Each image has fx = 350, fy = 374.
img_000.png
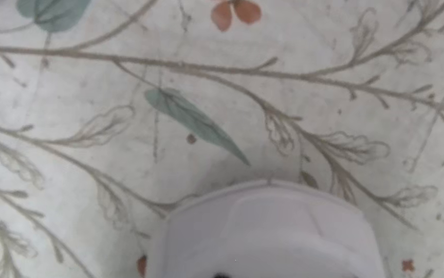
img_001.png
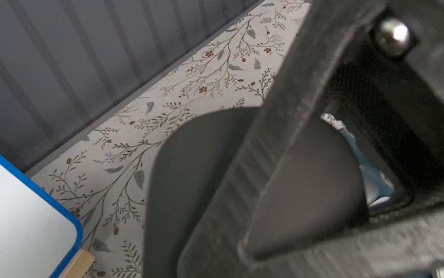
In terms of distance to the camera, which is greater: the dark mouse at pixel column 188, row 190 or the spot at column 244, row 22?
spot at column 244, row 22
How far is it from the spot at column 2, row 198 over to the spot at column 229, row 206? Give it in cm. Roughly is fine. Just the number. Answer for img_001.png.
30
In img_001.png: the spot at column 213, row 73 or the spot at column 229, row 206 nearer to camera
spot at column 229, row 206
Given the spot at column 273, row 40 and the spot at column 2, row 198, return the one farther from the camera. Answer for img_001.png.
spot at column 273, row 40
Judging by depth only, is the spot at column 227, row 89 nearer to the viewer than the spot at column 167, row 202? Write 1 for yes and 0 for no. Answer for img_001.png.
0
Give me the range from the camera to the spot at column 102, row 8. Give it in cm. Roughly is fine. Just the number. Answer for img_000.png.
8
